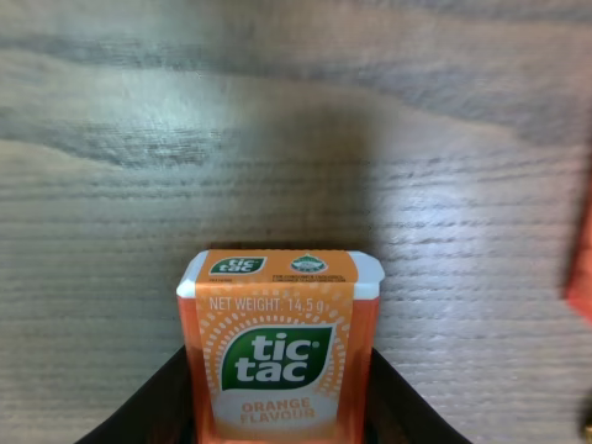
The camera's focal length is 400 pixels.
> In three-dimensional space, how far apart are the spot at 30,95 and the orange mint box located at 280,358 (mm)?
~76 mm.
> Give the depth of the orange mint box located at 280,358 relative to the camera. In mm, please.
~80 mm.
> what depth is the spot at 62,394 at
In mm, please.
~105 mm.
> the depth at the spot at 492,321 (mm)?
~105 mm.
> Distance, the spot at 358,334 to the spot at 54,205 (mm)?
~73 mm.
